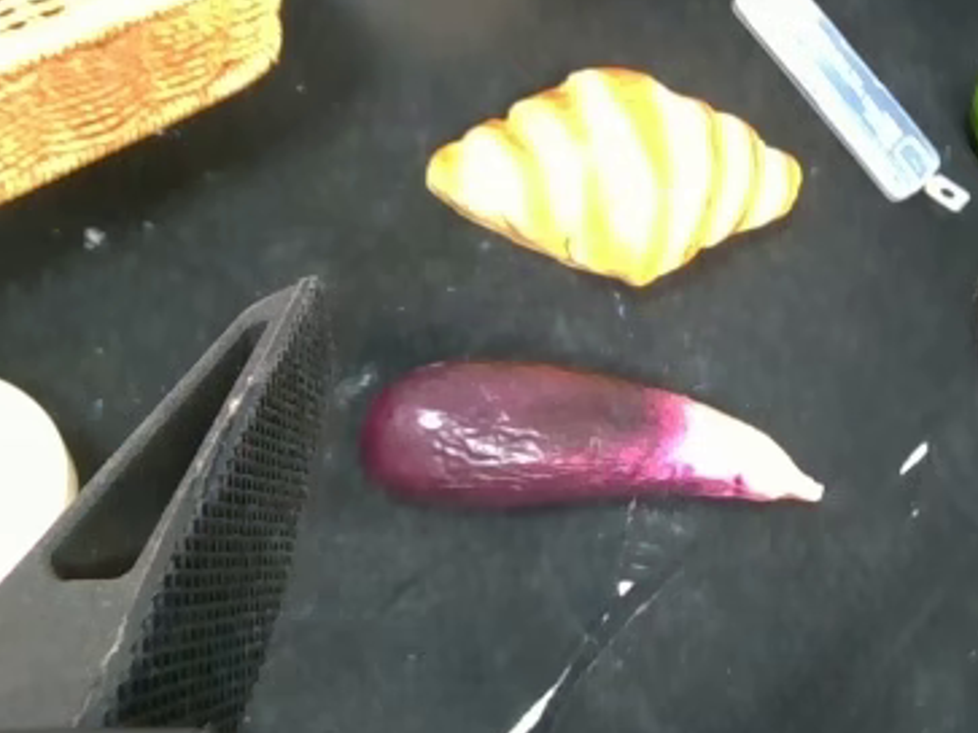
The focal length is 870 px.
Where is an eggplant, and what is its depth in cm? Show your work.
Location: (494, 435)
Edge pixels: (591, 375), (591, 502)
Size in the image = 502 - 375 = 127 px
Actual size ≈ 4.0 cm
Depth = focal length * actual size / size in the image = 870 * 4.0 / 127 = 27.4 cm
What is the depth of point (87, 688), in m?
0.07
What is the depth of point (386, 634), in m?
0.26
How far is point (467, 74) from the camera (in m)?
0.34
